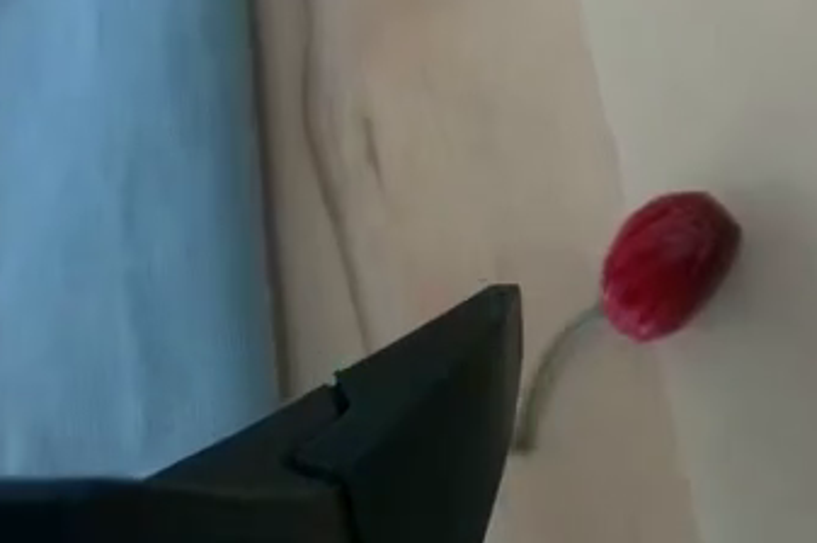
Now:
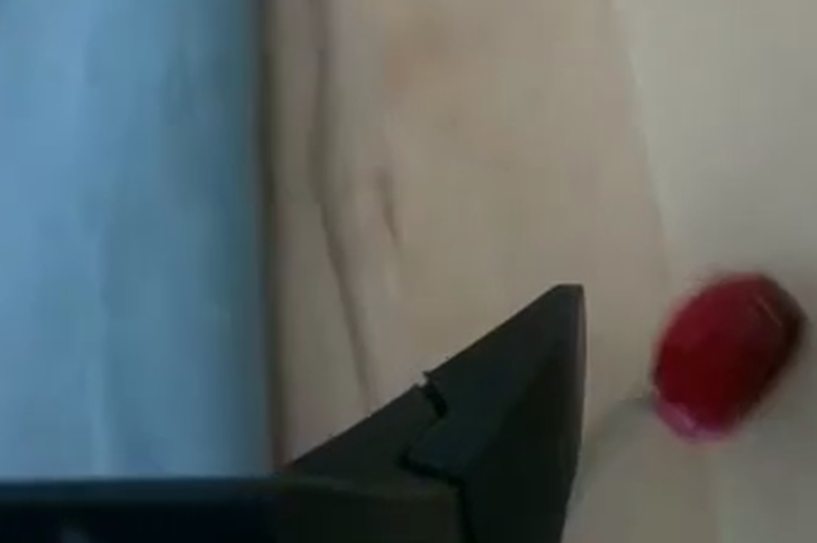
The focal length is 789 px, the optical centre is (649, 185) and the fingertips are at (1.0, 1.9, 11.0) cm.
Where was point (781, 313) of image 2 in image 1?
[718, 225]
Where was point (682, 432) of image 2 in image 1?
[633, 336]
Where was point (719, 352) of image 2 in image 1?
[664, 261]
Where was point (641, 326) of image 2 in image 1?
[598, 243]
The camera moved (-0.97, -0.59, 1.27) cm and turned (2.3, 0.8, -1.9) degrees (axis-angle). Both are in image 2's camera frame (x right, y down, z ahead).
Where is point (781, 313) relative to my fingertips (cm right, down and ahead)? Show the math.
In image 1: (718, 225)
Lens distortion: small
With the camera's turn undone = (718, 225) rotated by (-2.3, -0.8, 1.9) degrees = (705, 259)
Shift in x = 705 - 781 = -76 px
Pixels from centre = 705 - 649 = 56 px
Depth = (focal length * move right - pixels from centre * move ahead) / shift = (789 * (-0.97) - 56 * 1.27) / (-76) = (-765.33 - 71.12) / (-76) = -836.45 / (-76) = 11.0 cm
Right of the camera = (x - centre x) * depth / focal length = (781 - 649) * 11.0 / 789 = 1.8 cm
Down from the camera = (y - centre y) * depth / focal length = (313 - 185) * 11.0 / 789 = 1.8 cm
From the fingertips = (right, down, depth) - fingertips = (1.8, 1.8, 11.0) - (1.0, 1.9, 11.0) = (0.8, -0.1, 0.0) cm
Between the fingers? yes
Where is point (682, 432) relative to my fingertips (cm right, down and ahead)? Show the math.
In image 1: (633, 336)
Lens distortion: small
With the camera's turn undone = (633, 336) rotated by (-2.3, -0.8, 1.9) degrees = (616, 368)
Shift in x = 616 - 682 = -66 px
Pixels from centre = 616 - 649 = -33 px
Depth = (focal length * move right - pixels from centre * move ahead) / shift = (789 * (-0.97) - (-33) * 1.27) / (-66) = (-765.33 - (-41.91)) / (-66) = -723.42 / (-66) = 11.0 cm
Right of the camera = (x - centre x) * depth / focal length = (682 - 649) * 11.0 / 789 = 0.5 cm
Down from the camera = (y - centre y) * depth / focal length = (432 - 185) * 11.0 / 789 = 3.4 cm
From the fingertips = (right, down, depth) - fingertips = (0.5, 3.4, 11.0) - (1.0, 1.9, 11.0) = (-0.5, 1.5, 0.0) cm
Between the fingers? maybe
